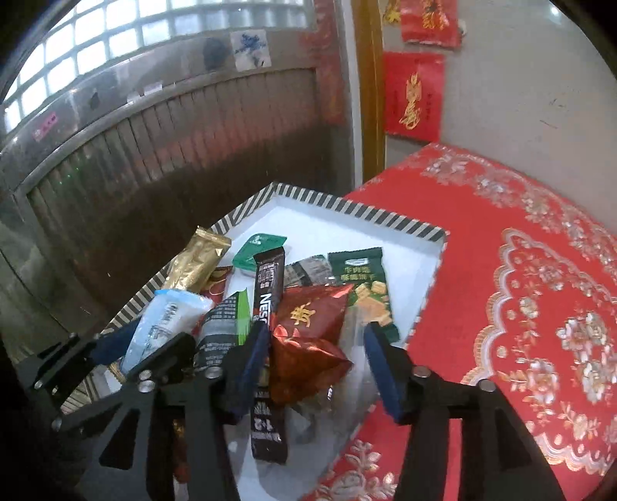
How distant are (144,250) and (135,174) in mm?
132

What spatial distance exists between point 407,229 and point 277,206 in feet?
0.576

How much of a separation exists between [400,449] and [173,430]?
13.8cm

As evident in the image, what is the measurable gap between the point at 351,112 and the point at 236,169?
0.359 metres

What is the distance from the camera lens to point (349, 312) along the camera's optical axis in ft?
0.579

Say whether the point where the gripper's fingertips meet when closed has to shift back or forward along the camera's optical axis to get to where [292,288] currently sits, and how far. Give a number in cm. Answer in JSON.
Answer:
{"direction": "forward", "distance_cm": 2.8}

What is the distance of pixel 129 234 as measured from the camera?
29.9 centimetres

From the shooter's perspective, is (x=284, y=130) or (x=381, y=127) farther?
(x=381, y=127)

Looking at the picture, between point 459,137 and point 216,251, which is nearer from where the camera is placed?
point 216,251

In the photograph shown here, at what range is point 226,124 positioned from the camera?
341 millimetres

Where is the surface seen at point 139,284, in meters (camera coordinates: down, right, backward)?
(0.035, -0.318, -0.345)

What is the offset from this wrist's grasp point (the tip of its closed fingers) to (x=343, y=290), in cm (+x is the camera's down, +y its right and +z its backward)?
(-2.3, 1.5, -0.1)

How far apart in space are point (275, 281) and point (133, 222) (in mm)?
310

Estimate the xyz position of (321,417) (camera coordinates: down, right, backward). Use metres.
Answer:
(0.102, 0.005, -0.135)

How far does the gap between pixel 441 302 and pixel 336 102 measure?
54.6 centimetres

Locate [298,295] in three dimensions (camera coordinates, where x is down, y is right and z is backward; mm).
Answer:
(18, -10, -141)

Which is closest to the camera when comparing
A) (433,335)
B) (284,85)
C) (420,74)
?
(433,335)

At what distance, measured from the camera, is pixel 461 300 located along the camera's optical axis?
19.0 centimetres

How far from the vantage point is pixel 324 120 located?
1.646ft

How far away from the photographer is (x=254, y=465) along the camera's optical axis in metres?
0.114

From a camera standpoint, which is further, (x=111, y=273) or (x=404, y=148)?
(x=404, y=148)

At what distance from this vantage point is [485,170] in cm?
38.3

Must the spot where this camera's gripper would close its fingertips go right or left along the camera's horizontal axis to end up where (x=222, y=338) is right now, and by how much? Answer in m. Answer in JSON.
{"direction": "left", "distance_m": 0.050}

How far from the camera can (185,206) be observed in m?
0.362

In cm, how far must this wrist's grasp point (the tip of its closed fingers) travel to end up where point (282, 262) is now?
5.9

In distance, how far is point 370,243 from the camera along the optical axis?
246mm

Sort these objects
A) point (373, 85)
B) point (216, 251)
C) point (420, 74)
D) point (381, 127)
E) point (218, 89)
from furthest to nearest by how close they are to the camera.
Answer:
point (381, 127) → point (373, 85) → point (420, 74) → point (218, 89) → point (216, 251)
